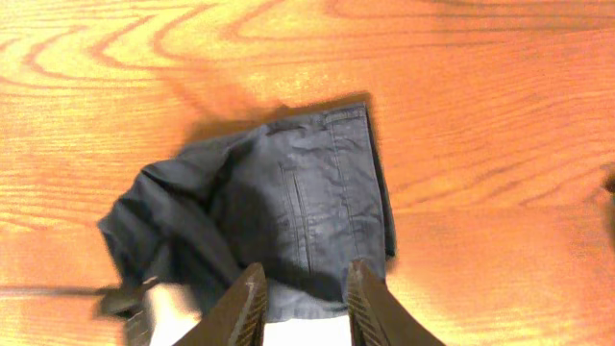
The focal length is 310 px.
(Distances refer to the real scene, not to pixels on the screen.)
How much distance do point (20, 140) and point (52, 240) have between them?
0.518ft

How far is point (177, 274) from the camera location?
14.45 inches

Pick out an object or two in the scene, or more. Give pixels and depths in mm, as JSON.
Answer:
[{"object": "denim garment", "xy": [307, 192], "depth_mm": 395}]

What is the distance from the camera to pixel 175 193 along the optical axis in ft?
1.282

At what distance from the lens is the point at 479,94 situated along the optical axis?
36.1cm

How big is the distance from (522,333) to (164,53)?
56.8 cm

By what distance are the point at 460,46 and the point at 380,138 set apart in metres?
0.141

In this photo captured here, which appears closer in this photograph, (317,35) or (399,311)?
(399,311)

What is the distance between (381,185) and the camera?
381 millimetres

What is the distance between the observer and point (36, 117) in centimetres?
45.8

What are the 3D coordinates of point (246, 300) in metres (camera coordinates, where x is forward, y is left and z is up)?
(0.073, 0.014, -0.030)

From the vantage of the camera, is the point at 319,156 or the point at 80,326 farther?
the point at 80,326

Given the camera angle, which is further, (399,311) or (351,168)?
(351,168)

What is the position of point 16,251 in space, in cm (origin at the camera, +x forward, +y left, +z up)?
(47.2, 43.9, -12.2)

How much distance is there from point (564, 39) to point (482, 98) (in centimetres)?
10.5

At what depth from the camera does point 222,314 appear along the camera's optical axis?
0.212 feet

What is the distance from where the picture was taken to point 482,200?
1.191 ft

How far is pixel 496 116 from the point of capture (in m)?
0.358
